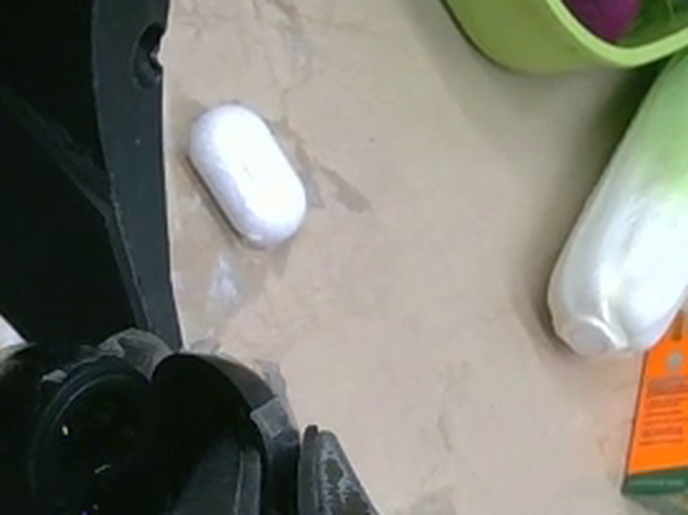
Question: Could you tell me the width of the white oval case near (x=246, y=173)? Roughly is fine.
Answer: Maybe 4 centimeters.

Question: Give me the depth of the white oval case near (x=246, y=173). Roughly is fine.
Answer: I'd say 44 centimeters.

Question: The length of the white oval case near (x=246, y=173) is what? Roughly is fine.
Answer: It measures roughly 7 centimeters.

